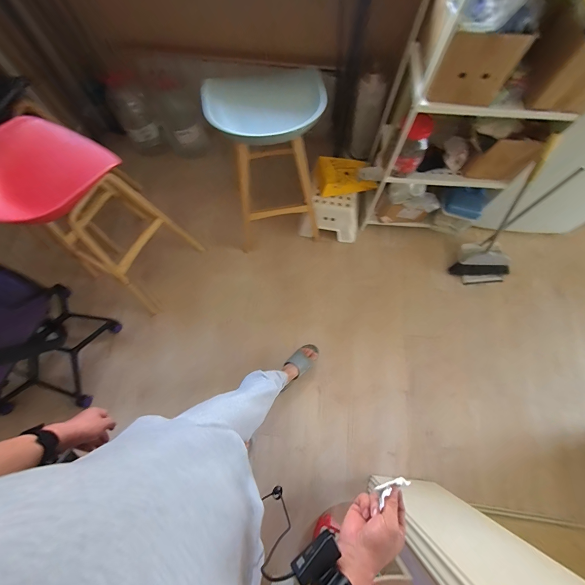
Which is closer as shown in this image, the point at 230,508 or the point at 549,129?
the point at 230,508

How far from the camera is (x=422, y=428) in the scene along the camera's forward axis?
1.45 meters

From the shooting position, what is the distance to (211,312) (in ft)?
5.73

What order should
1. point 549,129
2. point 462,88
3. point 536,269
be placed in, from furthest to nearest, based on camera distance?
point 536,269 → point 549,129 → point 462,88

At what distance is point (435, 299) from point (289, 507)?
51.68 inches

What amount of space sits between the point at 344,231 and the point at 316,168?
390 mm

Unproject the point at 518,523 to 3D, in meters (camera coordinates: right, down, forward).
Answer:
(0.998, 1.021, 1.289)

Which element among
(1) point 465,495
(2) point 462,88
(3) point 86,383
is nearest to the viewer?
(2) point 462,88

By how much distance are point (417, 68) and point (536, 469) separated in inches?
74.45

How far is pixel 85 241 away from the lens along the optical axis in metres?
1.51

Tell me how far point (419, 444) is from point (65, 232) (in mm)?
2027

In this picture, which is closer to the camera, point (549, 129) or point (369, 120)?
point (549, 129)

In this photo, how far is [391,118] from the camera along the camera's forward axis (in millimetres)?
1433

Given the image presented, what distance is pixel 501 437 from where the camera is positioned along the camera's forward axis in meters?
1.45

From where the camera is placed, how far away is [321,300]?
5.611 ft

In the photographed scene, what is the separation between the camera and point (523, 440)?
144.3 cm

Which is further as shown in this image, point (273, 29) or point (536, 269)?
point (536, 269)

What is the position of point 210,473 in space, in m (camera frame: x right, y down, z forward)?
(-0.125, 0.277, 0.445)

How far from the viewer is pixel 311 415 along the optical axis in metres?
1.50

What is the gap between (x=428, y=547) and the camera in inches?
32.60

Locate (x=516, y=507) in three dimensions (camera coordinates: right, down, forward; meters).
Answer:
(1.014, 0.971, 1.318)

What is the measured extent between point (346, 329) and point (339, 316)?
8.5 cm

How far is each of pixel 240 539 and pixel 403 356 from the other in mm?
1359
